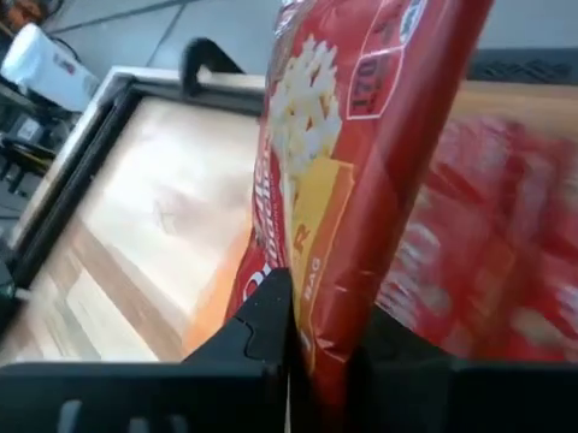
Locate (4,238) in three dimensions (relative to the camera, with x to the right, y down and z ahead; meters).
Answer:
(-0.445, 0.035, 0.571)

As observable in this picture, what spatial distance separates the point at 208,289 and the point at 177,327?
0.140 feet

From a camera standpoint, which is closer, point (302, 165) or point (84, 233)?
point (302, 165)

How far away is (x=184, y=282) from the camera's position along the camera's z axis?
0.336m

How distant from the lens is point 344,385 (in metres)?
0.070

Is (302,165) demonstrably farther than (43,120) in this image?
No

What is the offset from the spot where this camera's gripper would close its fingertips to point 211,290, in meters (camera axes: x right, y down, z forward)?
(-0.064, 0.040, 0.196)

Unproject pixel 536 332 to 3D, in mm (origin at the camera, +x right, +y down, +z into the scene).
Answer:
(84, 40, 138)

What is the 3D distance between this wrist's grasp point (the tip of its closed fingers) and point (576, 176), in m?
0.119

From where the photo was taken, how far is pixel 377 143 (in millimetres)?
64

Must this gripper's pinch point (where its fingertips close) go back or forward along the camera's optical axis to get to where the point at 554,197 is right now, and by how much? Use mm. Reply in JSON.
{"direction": "forward", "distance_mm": 47}

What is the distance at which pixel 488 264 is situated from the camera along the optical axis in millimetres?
157

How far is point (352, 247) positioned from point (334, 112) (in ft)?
0.106

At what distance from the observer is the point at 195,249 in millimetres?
347

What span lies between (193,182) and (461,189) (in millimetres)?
294

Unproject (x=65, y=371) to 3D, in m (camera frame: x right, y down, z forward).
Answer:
(-0.020, 0.014, 0.034)

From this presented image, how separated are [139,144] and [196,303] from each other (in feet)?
0.963

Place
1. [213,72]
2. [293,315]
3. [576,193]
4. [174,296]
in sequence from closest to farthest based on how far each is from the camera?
1. [293,315]
2. [576,193]
3. [174,296]
4. [213,72]

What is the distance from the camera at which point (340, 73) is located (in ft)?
0.280

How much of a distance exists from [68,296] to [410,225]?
1.423ft

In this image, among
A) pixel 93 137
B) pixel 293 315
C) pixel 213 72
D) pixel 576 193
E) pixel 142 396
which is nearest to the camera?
pixel 142 396

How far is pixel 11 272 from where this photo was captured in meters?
0.510

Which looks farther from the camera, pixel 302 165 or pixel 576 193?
pixel 576 193

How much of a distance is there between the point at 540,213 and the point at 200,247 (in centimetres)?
25.8

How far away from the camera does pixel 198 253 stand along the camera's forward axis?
0.342 metres

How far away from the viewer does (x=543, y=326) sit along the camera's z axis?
0.138 metres

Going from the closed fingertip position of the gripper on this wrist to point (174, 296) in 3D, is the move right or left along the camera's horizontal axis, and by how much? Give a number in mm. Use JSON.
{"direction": "left", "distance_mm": 103}
